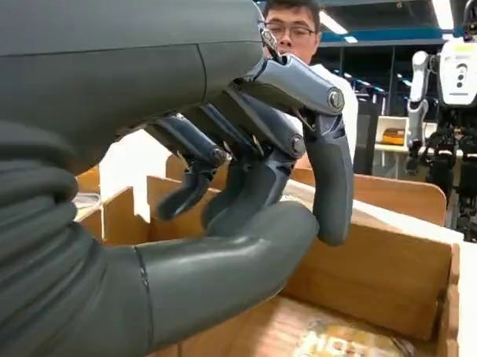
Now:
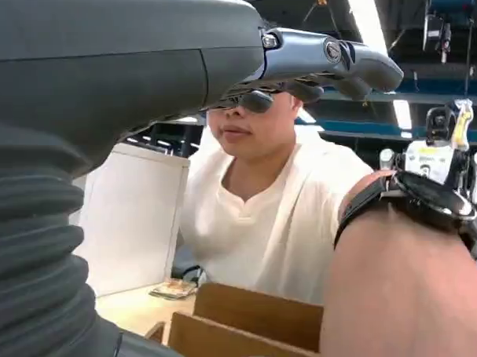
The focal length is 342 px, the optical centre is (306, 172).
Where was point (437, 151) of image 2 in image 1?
[475, 47]
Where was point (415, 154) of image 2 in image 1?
[450, 54]
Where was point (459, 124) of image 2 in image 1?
out of view
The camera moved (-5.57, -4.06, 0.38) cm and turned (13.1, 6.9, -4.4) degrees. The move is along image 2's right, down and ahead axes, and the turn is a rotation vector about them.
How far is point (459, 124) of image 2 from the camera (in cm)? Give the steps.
Same point in image 1: out of view, so can't triangulate
Depth by eye ≈ 190.9 cm
